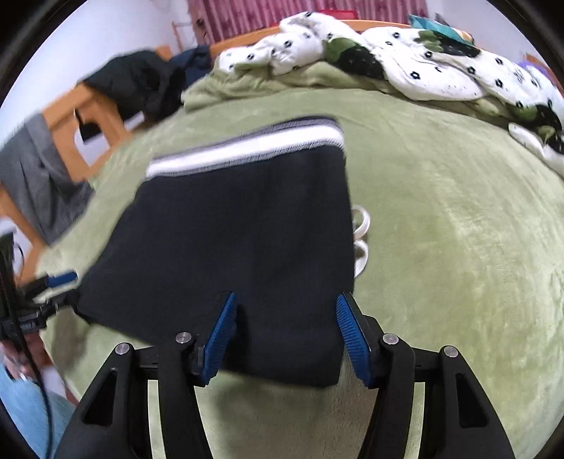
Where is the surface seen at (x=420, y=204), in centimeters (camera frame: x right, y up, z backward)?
(14.9, 4.1, -20.6)

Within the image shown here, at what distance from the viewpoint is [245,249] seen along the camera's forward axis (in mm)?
155

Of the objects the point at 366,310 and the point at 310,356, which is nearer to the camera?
the point at 310,356

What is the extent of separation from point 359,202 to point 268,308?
156 mm

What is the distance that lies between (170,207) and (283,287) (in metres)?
0.168

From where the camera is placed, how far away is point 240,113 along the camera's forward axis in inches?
19.70

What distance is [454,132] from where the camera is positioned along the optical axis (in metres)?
0.296

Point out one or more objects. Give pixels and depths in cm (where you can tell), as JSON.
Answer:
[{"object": "plush green blanket", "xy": [440, 230], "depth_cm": 18.1}, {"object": "striped pink curtain", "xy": [246, 13]}, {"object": "rumpled white duvet", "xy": [405, 67]}]

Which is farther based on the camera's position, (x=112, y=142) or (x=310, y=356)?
(x=112, y=142)

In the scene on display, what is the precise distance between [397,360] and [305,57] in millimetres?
710

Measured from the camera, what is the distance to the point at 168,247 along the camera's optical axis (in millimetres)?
177

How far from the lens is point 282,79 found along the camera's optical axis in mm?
554

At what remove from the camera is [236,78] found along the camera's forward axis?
22.21 inches

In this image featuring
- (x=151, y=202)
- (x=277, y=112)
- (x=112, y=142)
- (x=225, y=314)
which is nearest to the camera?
(x=225, y=314)

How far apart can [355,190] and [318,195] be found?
95 mm

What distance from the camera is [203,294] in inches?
5.62

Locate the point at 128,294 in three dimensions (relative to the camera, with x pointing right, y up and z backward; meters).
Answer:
(-0.139, -0.047, -0.151)

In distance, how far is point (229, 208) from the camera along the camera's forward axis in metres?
0.188
